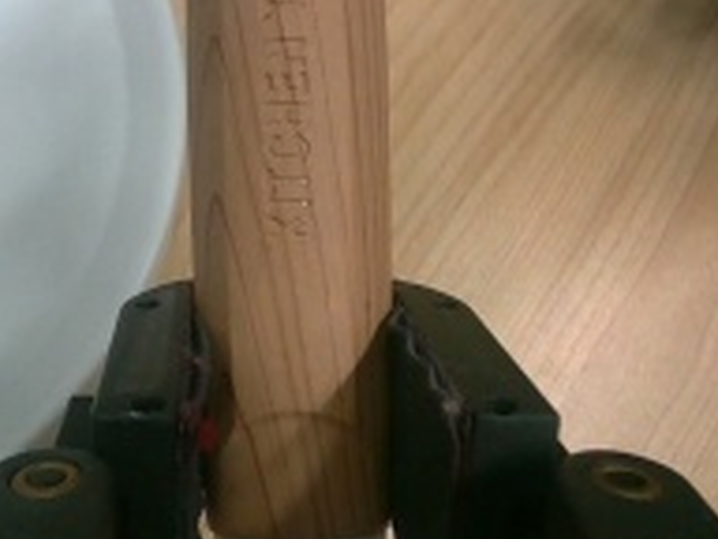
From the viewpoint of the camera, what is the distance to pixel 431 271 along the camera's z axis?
0.198 meters

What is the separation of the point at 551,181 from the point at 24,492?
0.170m

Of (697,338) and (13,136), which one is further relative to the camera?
(697,338)

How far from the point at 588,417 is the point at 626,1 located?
0.112 metres

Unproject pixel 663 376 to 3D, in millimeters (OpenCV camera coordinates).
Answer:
(70, 26, 205)

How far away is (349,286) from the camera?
0.095 m

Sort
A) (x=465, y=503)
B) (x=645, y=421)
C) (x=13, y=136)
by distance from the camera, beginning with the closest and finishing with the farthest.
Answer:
(x=465, y=503)
(x=13, y=136)
(x=645, y=421)

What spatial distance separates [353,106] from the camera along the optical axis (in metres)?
0.096

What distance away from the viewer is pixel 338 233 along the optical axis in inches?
3.71

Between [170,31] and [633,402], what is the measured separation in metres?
0.138

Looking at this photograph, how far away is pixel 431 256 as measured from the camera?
0.653 ft

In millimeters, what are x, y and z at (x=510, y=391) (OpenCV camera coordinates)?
(14, 12, 82)

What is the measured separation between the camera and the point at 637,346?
206 mm

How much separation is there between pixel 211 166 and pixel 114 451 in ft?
0.120

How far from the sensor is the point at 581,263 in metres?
0.209

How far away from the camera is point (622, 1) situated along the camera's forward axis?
0.235 m

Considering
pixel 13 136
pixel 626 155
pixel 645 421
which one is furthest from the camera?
pixel 626 155

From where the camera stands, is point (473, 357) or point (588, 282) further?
point (588, 282)

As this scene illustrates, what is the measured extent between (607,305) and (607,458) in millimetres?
133

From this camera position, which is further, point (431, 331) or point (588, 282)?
point (588, 282)

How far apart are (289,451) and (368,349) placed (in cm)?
1.5

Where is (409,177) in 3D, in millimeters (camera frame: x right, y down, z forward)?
(11, -22, 204)

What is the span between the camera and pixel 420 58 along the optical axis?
21.4 cm
